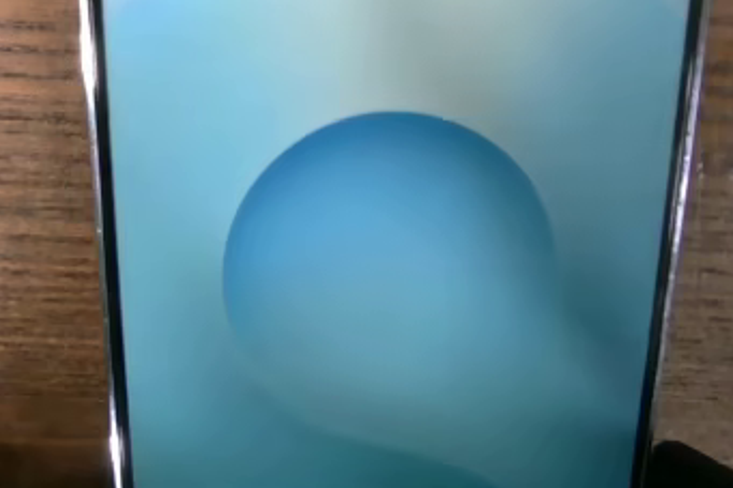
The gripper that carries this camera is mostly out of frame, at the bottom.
**Question:** In the wrist cam view, is the phone at (394, 46) up or down from where the gripper points, and by how much? Reply in plain English.
**Answer:** The TCP, moving up or down in the tool frame to center on the phone at (394, 46), needs to go 5.6 cm up.

**Question:** Is the phone at (394, 46) on the left or right of the gripper as seen in the photo? Reply in plain English.
**Answer:** Compared with the jaws, the phone at (394, 46) is off to the right.

**Question:** Please report the distance between the lens and the phone at (394, 46). Reply in plain English.
**Answer:** The phone at (394, 46) appears at a camera distance of 8.2 cm.

